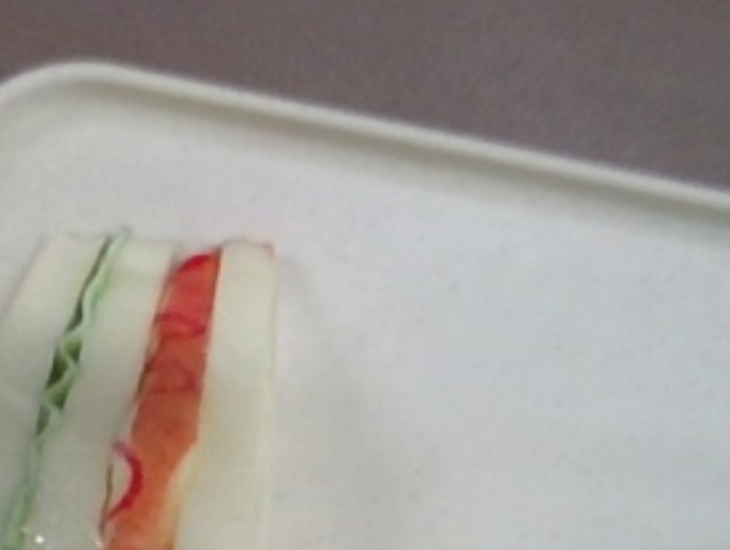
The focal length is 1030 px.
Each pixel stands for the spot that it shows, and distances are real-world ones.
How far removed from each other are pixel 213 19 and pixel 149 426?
9.8 cm

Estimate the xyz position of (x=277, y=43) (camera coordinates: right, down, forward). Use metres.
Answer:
(-0.019, -0.048, 0.221)

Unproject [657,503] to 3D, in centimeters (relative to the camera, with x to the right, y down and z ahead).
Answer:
(6.1, 4.9, 22.6)

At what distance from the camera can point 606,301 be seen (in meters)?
0.225

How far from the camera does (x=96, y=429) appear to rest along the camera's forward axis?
0.511 feet

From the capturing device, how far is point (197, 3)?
21.9cm

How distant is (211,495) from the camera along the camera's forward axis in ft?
0.522

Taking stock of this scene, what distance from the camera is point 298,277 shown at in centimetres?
21.7

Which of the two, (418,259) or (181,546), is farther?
(418,259)

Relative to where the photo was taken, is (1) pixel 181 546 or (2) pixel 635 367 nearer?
(1) pixel 181 546

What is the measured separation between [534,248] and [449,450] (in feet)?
0.150

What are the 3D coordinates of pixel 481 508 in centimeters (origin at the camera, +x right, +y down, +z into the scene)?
(2.4, 5.0, 22.1)

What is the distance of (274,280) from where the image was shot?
0.209 meters

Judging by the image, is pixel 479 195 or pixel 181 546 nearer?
pixel 181 546

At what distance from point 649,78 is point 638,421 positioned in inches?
2.82

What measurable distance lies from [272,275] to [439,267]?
0.119ft

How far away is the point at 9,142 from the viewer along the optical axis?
20.9 cm

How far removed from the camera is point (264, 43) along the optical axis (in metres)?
0.220

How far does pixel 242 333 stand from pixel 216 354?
0.011 meters

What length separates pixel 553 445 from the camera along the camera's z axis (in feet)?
0.731

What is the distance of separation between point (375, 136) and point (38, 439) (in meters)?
0.096
